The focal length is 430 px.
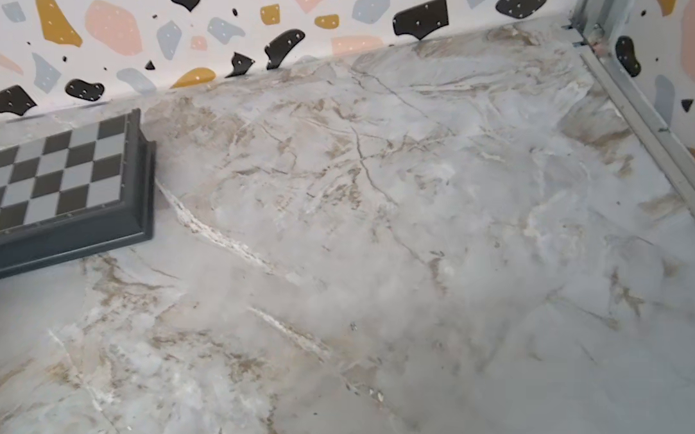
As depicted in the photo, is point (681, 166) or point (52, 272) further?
point (681, 166)

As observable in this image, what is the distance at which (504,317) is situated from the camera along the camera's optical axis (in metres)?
0.280

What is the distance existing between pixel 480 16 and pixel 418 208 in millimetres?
266

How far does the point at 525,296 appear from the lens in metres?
0.289

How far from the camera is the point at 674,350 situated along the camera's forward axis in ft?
0.868

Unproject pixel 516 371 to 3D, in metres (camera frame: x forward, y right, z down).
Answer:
(0.259, 0.094, 0.084)

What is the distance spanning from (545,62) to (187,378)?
396mm

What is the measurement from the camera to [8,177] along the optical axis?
34.6 centimetres

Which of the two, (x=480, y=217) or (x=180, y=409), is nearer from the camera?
(x=180, y=409)

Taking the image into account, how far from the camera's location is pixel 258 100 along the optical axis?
0.445 meters

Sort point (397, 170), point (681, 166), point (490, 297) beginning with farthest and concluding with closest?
point (681, 166)
point (397, 170)
point (490, 297)

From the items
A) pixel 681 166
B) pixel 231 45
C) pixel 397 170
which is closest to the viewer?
pixel 397 170

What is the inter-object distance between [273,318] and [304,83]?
0.256 metres

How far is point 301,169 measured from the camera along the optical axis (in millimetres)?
377

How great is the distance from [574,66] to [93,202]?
1.383 feet

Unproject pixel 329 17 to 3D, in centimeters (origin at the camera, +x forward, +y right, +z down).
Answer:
(48.6, -2.4, -19.5)

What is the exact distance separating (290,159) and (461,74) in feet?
0.581

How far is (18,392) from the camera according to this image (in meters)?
0.258

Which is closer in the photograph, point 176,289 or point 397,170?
point 176,289

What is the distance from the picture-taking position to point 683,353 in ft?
0.863

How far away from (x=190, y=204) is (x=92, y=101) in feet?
0.872

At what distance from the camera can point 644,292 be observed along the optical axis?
288 mm

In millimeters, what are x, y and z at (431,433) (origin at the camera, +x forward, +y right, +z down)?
(238, 45, 112)
